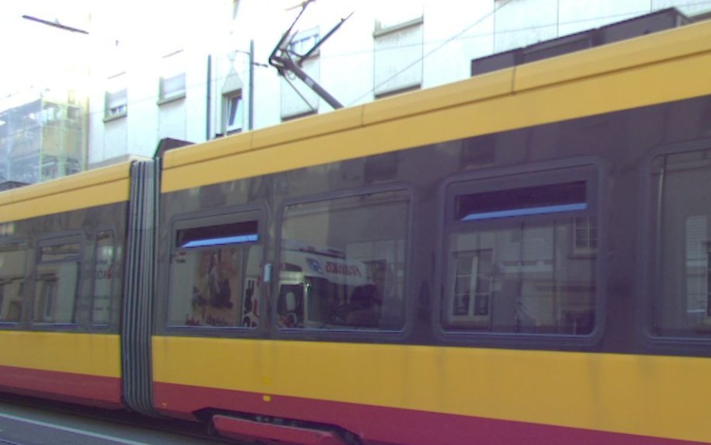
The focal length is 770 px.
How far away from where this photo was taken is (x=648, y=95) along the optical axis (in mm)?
4896

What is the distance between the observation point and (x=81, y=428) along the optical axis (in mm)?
10555

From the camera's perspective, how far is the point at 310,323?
7185mm

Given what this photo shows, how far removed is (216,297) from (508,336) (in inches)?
171

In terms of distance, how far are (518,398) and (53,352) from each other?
25.2ft

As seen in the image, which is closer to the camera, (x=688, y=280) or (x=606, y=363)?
(x=688, y=280)

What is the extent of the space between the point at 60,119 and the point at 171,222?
89.6 feet

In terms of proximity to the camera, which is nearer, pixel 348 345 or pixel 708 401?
pixel 708 401

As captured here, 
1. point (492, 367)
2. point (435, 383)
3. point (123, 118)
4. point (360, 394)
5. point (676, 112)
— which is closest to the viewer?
point (676, 112)

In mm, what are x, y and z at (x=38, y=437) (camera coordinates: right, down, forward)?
(-3692, 2499, 9801)

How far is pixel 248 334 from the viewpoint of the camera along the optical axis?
25.8 feet

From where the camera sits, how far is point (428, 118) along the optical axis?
6.40 m

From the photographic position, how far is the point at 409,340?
6196 millimetres

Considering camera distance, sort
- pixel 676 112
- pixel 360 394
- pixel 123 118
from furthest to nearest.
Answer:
1. pixel 123 118
2. pixel 360 394
3. pixel 676 112

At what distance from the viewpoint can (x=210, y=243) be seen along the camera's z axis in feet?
29.0

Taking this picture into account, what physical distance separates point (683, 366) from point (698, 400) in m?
0.22

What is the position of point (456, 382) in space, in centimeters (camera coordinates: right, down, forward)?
(77, 119, 583)

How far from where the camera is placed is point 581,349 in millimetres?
5023

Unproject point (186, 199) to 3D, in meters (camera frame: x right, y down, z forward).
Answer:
(-1.85, -0.22, 9.26)

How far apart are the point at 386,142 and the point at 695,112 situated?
2783mm

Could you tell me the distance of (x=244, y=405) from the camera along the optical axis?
7779mm

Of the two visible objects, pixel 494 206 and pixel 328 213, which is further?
pixel 328 213

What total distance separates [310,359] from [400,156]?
198 cm
